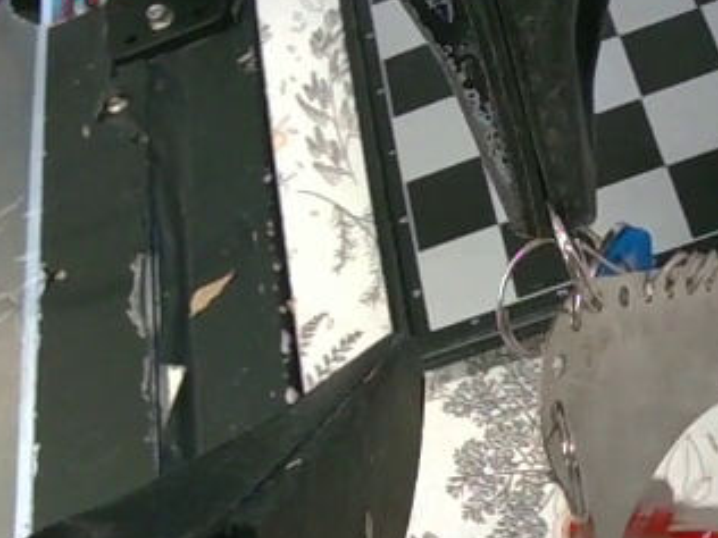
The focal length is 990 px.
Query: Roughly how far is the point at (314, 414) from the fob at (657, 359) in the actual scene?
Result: 77 mm
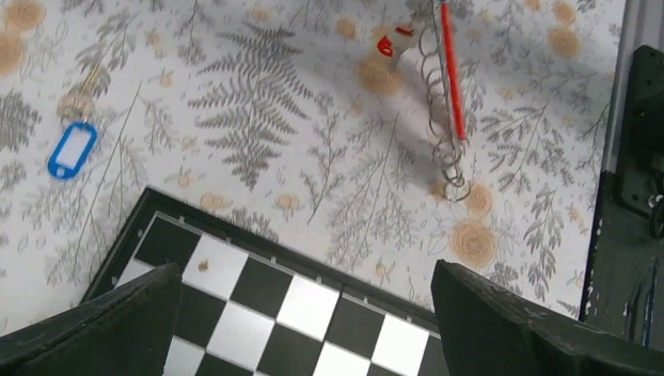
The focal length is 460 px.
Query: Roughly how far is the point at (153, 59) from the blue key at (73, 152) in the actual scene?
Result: 102 mm
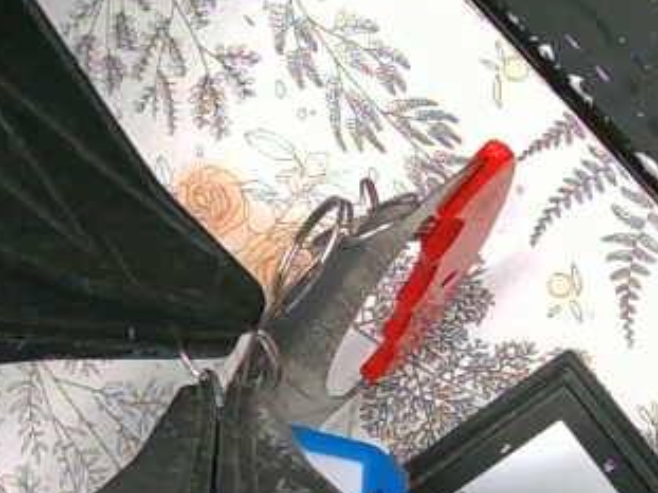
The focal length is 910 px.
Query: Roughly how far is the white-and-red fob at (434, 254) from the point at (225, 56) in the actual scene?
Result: 152 mm
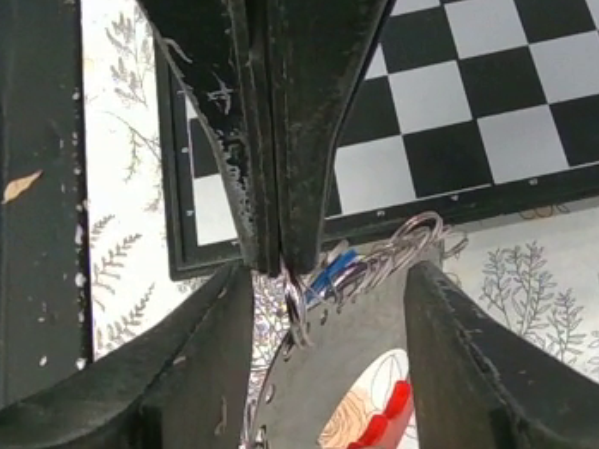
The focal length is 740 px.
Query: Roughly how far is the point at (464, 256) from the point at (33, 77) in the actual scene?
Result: 273 mm
